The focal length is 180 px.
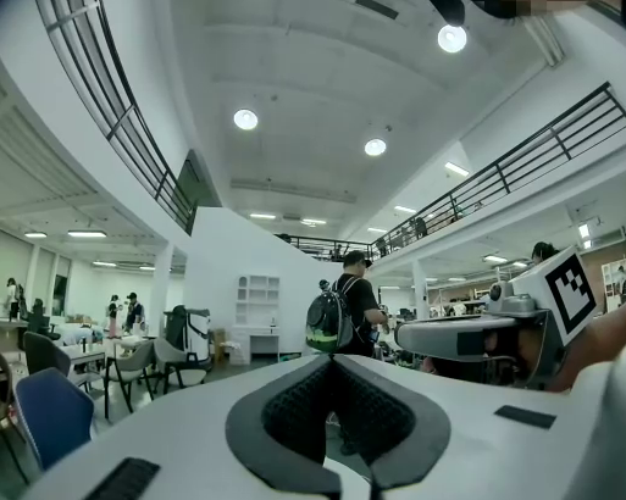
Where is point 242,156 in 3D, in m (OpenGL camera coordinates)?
(-2.757, 3.623, -6.662)

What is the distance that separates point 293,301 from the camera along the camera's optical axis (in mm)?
4961

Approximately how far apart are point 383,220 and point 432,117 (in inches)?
275.85

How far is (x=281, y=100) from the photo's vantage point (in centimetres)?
457.4

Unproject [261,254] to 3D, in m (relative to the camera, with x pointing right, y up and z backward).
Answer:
(-1.460, -0.111, -5.198)

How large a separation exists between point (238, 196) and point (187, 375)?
8959 millimetres

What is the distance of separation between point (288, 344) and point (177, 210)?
4.957 metres

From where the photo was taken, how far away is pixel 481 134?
3.412m

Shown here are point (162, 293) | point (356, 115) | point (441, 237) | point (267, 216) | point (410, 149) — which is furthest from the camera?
point (267, 216)

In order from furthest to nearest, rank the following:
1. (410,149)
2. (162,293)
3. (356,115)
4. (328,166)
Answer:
(328,166) > (410,149) > (356,115) > (162,293)

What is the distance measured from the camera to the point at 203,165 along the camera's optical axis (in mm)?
5461

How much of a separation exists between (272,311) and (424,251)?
15.154 feet

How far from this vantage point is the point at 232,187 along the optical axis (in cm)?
836.6

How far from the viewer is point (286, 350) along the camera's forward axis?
446.8 centimetres

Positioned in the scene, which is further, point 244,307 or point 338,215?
point 338,215

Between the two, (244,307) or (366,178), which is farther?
(366,178)

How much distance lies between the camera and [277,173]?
7652 mm

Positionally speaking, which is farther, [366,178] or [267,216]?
[267,216]

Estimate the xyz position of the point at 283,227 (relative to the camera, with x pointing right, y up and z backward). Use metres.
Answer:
(-1.835, 1.422, -11.536)

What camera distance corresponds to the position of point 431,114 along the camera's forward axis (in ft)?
13.887

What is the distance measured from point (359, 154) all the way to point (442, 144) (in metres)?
2.918

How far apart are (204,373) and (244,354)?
2.247m

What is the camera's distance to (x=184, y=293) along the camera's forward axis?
4.402m
